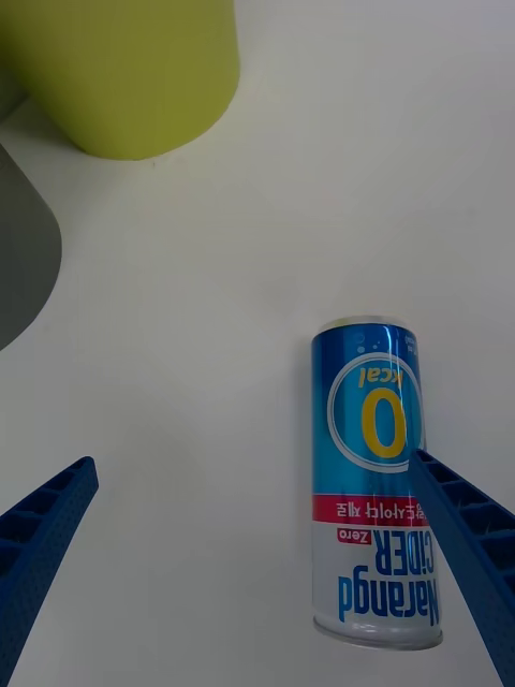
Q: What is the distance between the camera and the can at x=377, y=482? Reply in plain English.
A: Seen from the camera, the can at x=377, y=482 lies at a depth of 17.0 cm.
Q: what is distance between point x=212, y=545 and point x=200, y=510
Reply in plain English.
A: A string stretched from point x=212, y=545 to point x=200, y=510 would measure 1.9 cm.
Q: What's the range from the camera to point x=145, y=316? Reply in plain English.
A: Looking through the camera, point x=145, y=316 is about 27.3 cm away.
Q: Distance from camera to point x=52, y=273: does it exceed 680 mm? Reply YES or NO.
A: NO
